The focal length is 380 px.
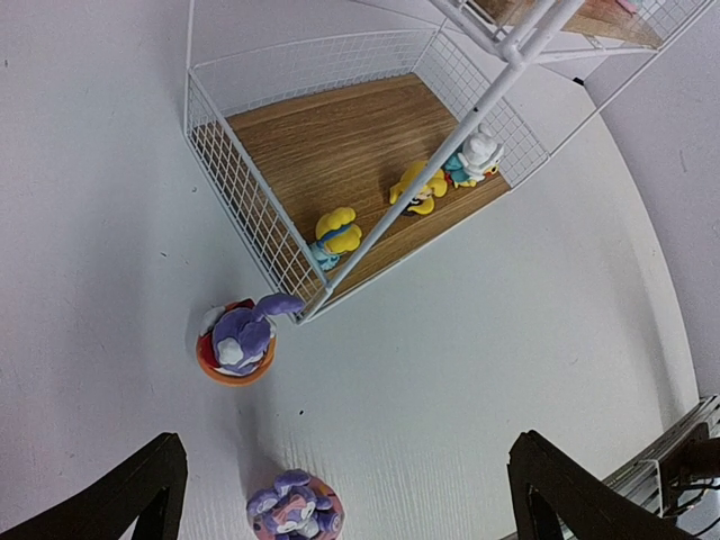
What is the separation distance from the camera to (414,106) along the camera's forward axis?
0.41 meters

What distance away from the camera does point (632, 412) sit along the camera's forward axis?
37.7cm

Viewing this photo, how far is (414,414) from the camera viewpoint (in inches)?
11.27

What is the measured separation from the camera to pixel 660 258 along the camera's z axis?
543mm

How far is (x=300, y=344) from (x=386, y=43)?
413 millimetres

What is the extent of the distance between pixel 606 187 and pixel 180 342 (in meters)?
0.66

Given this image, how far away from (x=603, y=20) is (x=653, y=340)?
52.6cm

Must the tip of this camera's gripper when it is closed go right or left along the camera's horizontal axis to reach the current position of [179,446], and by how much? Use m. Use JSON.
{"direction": "left", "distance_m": 0.047}

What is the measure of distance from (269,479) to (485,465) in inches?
7.26

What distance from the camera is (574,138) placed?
1.847 ft

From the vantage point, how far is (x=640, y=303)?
463mm

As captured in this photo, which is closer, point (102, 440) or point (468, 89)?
point (102, 440)

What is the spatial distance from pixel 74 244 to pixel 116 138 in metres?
0.11

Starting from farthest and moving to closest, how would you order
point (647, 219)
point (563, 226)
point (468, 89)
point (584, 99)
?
point (584, 99) → point (647, 219) → point (468, 89) → point (563, 226)

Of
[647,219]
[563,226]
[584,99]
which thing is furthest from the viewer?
[584,99]

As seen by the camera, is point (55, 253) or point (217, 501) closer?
point (217, 501)

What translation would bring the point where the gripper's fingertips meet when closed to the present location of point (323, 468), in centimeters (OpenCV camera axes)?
(-1.8, 9.4, 15.5)

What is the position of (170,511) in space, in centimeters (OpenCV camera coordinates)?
(-4.7, 6.6, 7.9)

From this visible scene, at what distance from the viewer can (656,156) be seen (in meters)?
0.58

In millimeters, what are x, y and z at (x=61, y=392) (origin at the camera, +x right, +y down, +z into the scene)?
(-199, 89, 204)

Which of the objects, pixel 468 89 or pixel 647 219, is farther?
pixel 647 219

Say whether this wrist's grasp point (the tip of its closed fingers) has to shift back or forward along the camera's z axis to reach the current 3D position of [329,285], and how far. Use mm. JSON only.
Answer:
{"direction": "forward", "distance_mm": 117}

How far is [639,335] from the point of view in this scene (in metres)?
0.43

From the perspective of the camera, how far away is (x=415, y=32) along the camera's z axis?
50.9 centimetres

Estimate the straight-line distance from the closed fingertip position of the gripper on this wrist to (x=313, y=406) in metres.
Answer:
0.18

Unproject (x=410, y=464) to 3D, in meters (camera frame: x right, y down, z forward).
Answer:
(0.048, 0.156, 0.269)

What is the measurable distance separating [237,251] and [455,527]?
0.947 ft
